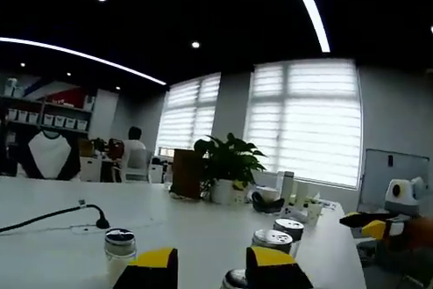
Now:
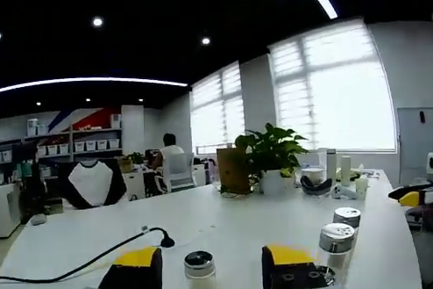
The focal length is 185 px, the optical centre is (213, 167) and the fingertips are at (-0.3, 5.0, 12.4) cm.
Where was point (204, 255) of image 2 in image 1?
[126, 234]
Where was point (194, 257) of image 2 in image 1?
[116, 234]
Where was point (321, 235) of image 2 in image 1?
[253, 239]
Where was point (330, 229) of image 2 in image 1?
[263, 234]
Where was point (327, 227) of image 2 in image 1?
[261, 232]
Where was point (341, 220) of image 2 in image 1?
[280, 230]
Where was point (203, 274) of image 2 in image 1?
[123, 253]
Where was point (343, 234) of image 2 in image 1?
[277, 241]
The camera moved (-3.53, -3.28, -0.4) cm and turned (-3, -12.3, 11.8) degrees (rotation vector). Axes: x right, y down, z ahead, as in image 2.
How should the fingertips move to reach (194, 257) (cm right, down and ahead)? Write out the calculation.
Match in image 1: (116, 234)
Lens distortion: too large to triangulate
Estimated depth ~ 24.6 cm
Right of the camera ~ -2.9 cm
Down from the camera ~ 13.2 cm
Offset = (right, down, depth) - fingertips = (-2.9, 13.2, 24.6) - (-0.3, 5.0, 12.4) = (-2.6, 8.2, 12.2) cm
Would closing now pinch that exact spot? no
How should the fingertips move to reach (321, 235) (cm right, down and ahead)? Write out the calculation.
Match in image 1: (253, 239)
Lens distortion: too large to triangulate
Estimated depth ~ 21.4 cm
Right of the camera ~ 15.0 cm
Down from the camera ~ 9.6 cm
Offset = (right, down, depth) - fingertips = (15.0, 9.6, 21.4) - (-0.3, 5.0, 12.4) = (15.3, 4.6, 9.0) cm
Would closing now pinch that exact spot? no
